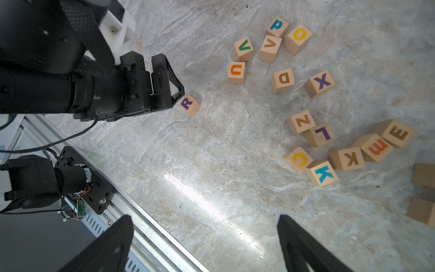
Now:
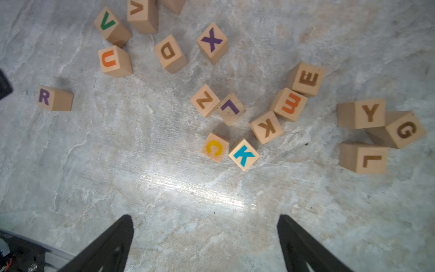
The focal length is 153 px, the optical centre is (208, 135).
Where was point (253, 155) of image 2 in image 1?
[332, 176]
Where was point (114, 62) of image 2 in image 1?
[239, 73]
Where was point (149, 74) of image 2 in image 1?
[256, 89]
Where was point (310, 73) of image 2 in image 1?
[400, 129]
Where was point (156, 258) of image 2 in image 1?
[207, 234]
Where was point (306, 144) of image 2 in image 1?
[378, 186]
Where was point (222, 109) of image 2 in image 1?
[316, 132]
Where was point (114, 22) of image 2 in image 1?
[250, 48]
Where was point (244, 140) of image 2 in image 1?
[327, 161]
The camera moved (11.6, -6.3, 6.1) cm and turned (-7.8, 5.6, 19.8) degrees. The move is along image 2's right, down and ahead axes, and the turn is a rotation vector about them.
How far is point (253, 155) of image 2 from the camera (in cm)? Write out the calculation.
In image 1: (332, 176)
Lens distortion: small
Without the rotation = (332, 176) rotated by (7.8, -5.6, -19.8) degrees = (311, 115)
Parallax in x = 311 - 253 = 58 px
Pixels from centre = 311 - 208 = 103 px
Depth = (focal length * move right - pixels from centre * move ahead) / parallax = (153 * 11.6 - 103 * 6.1) / 58 = (1774.8 - 628.3) / 58 = 1146.5 / 58 = 19.8 cm
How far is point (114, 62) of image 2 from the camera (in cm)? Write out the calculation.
In image 1: (239, 73)
Lens distortion: small, but non-square pixels can throw off triangulation
Depth by eye ≈ 21.2 cm
